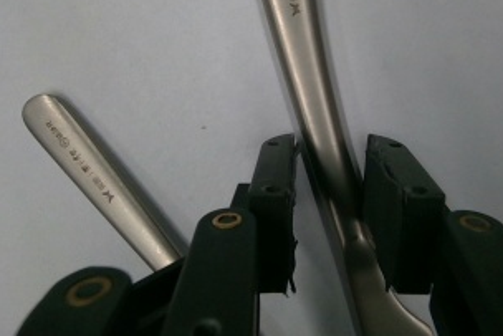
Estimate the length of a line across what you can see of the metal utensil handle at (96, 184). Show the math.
Physical span ≈ 1.2 cm
Endpoints: (85, 194), (114, 170)
Span in the image = √((114 − 85)² + (194 − 170)²) = 38 px
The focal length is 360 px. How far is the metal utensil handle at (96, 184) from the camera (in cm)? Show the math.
Distance from the camera = focal length × physical span ÷ span in the image = 360 × 1.2 ÷ 38 = 11.4 cm
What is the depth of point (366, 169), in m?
0.089
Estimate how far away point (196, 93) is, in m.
0.100
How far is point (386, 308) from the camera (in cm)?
9.3
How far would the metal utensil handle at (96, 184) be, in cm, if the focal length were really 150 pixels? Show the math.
Distance from the camera = focal length × physical span ÷ span in the image = 150 × 1.2 ÷ 38 = 4.7 cm
